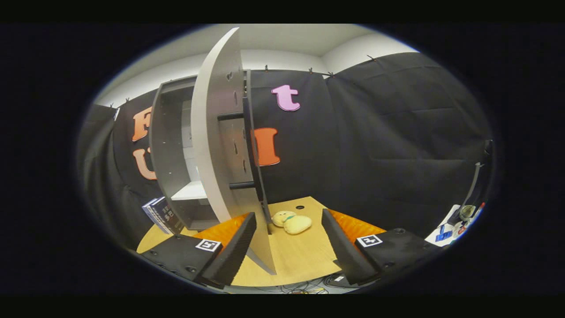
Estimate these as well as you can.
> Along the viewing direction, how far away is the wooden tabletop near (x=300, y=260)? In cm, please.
About 46.2 cm from the camera.
